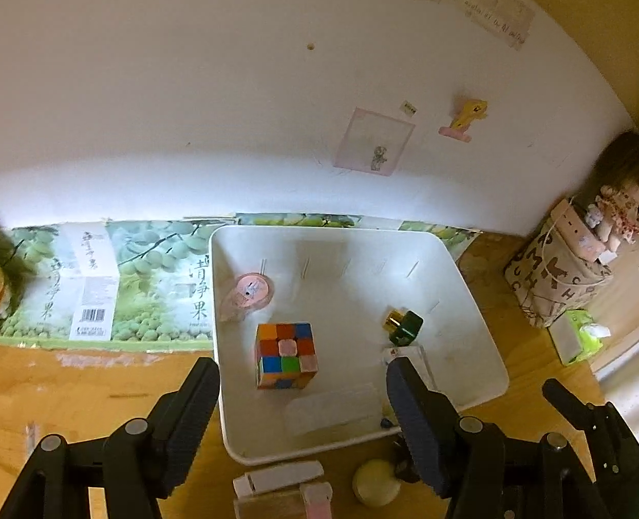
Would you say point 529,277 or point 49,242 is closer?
point 49,242

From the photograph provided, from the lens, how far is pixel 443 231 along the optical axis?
17.46 inches

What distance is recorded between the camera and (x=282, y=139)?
28.6 cm

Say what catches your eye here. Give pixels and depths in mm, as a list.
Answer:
- white bin (480, 329): 352 mm
- pink tape roll (247, 294): 371 mm
- gold cap (394, 320): 389 mm
- colourful puzzle cube (285, 356): 292 mm

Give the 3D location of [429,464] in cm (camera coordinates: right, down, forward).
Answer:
(2.9, 5.1, 6.4)

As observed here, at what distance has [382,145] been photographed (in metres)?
0.314

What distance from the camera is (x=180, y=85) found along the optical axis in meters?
0.218

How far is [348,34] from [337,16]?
20 mm

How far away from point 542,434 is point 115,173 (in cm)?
67.5

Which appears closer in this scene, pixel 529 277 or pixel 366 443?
pixel 366 443

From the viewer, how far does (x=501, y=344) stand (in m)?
0.456

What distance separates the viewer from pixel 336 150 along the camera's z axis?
1.012ft

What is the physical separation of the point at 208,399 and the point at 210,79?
24.2cm

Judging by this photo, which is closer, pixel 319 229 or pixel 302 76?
pixel 302 76

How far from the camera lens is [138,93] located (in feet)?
0.685

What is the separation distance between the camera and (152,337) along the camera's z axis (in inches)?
12.55

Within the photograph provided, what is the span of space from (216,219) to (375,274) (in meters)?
0.249

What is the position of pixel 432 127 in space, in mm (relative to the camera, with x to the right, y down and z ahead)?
(124, -145, 307)
